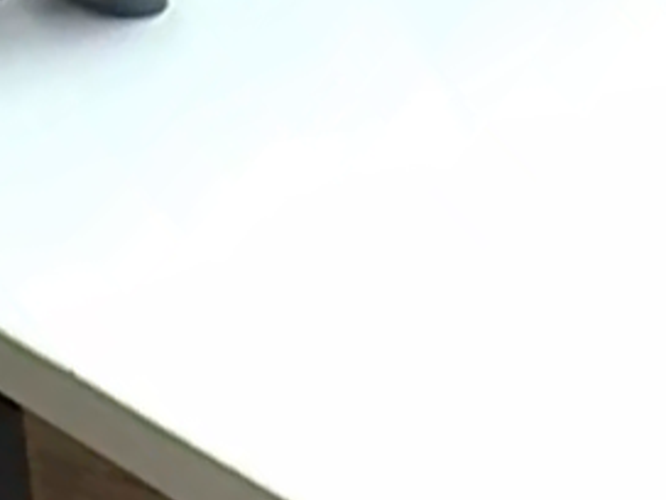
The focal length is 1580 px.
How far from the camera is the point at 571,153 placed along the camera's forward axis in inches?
33.89

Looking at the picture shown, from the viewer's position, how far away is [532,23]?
0.829 meters

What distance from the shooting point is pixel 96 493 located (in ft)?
2.249

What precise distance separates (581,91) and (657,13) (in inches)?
2.25

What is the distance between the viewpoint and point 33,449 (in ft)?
2.275

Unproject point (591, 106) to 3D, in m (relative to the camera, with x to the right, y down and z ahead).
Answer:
(0.139, -0.077, 0.842)

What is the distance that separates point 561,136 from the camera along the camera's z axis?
85.7 cm

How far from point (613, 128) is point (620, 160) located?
0.74 inches

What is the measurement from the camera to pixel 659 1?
2.688 feet

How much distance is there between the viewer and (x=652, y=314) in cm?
89.5

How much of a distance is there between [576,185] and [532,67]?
2.91 inches

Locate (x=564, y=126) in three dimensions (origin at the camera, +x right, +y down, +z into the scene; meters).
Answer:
(0.126, -0.067, 0.852)

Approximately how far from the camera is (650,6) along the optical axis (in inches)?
32.30

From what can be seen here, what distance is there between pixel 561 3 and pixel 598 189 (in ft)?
0.356

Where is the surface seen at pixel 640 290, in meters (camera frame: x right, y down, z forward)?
(0.176, 0.023, 0.895)

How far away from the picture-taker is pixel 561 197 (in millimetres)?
876
